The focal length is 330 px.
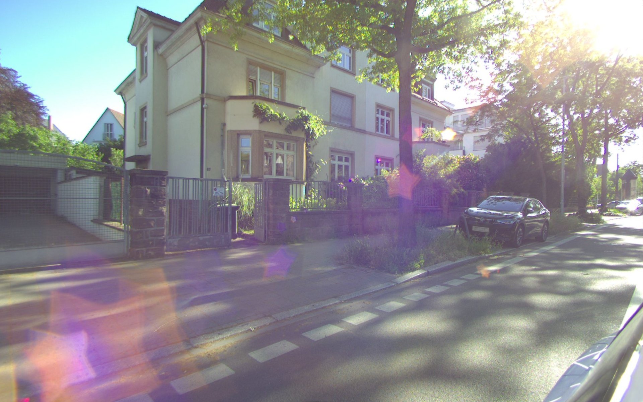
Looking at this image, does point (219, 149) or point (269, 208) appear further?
point (219, 149)

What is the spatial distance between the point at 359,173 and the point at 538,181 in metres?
17.2

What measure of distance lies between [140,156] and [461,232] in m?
14.2

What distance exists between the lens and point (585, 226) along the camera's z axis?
1813cm

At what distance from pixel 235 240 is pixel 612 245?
12.1m

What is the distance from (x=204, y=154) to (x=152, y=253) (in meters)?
6.79

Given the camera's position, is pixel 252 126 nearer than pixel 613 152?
Yes

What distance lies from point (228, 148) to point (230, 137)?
1.56 ft

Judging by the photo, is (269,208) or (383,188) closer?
(269,208)

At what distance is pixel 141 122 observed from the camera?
1732cm

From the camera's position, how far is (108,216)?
9.49m

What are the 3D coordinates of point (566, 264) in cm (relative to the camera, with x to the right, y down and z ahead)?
(578, 151, 773)

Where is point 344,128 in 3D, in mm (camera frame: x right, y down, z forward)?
(1506, -3696, 18601)

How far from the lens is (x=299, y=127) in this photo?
1473cm

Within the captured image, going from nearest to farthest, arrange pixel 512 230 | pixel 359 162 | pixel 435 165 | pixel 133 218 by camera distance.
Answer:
1. pixel 133 218
2. pixel 512 230
3. pixel 359 162
4. pixel 435 165

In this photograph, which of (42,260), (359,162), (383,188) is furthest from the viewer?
(359,162)

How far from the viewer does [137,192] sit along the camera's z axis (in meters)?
6.85

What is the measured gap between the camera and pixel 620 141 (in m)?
32.8

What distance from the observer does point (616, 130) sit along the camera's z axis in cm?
3181

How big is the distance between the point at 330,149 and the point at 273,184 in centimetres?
904

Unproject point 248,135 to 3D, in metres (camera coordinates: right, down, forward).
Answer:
(-2.80, -2.42, 13.48)

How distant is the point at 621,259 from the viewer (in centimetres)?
847

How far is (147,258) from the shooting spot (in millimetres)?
6947
